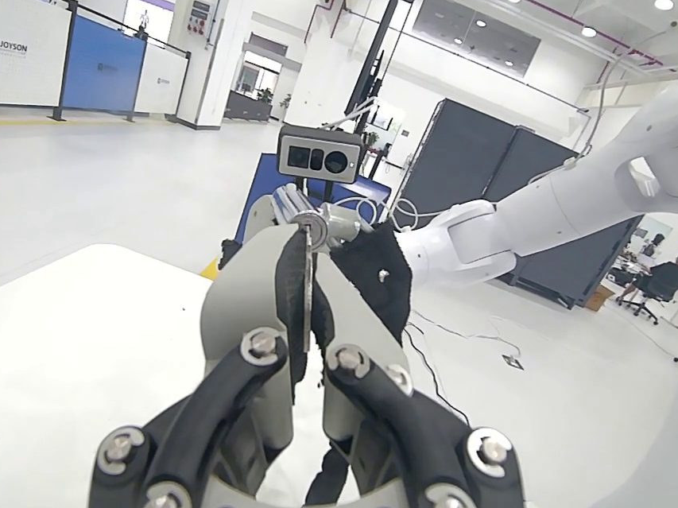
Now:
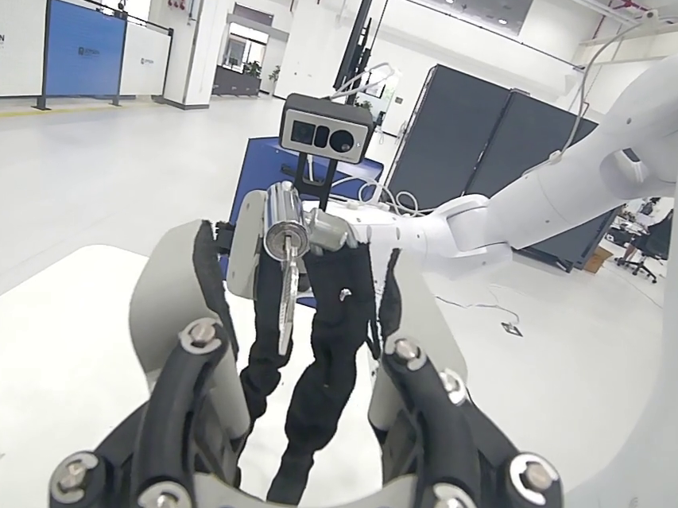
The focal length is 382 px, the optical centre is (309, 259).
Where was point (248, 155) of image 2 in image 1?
[259, 171]
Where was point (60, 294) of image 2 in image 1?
[66, 287]
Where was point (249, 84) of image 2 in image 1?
[260, 110]
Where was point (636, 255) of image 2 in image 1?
[637, 296]
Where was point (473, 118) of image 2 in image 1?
[478, 152]
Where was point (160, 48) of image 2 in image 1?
[176, 70]
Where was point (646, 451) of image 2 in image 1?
[668, 460]
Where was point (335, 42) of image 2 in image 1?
[345, 74]
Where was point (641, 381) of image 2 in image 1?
[643, 422]
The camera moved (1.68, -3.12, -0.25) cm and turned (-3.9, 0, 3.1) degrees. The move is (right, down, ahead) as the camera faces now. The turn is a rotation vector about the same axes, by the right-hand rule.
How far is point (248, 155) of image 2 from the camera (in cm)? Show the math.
Same point in image 1: (259, 171)
Lens distortion: small
Corrected for the turn = (259, 171) rotated by (3.9, 0, -3.1) degrees = (253, 146)
Shift in y = 146 - 155 = -9 px, too small to triangulate
Estimated depth ≈ 119.6 cm
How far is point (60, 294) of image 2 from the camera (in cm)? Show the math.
Same point in image 1: (66, 287)
Lens distortion: too large to triangulate
Estimated depth ≈ 59.9 cm
